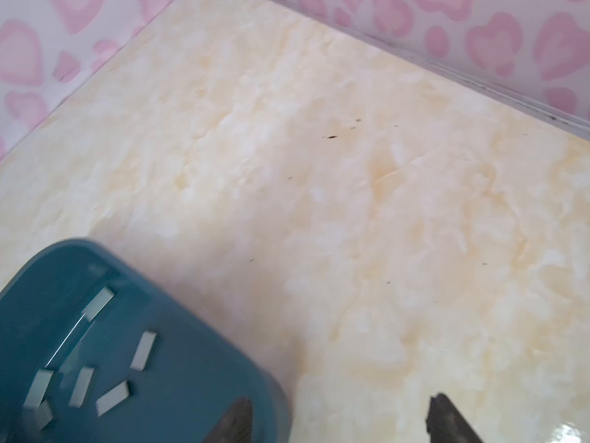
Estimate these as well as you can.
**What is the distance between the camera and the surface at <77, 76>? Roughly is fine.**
about 51 cm

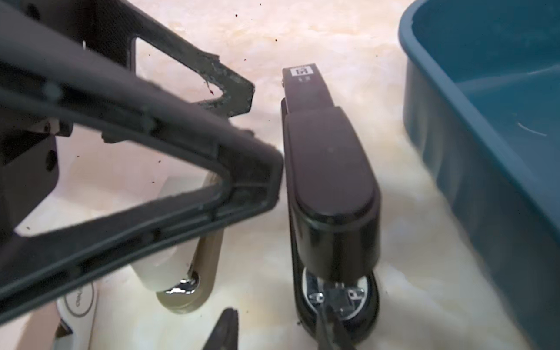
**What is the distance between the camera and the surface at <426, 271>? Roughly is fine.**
about 14 cm

